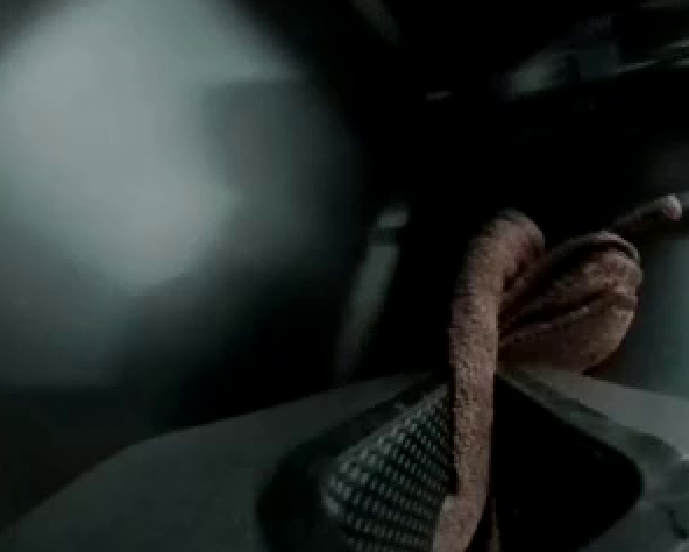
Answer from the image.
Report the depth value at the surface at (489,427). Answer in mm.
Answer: 104
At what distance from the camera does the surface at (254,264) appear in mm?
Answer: 196
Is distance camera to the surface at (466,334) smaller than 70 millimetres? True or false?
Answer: false
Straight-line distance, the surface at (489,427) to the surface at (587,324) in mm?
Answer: 47
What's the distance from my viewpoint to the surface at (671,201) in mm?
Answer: 108
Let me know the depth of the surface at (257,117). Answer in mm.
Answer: 186
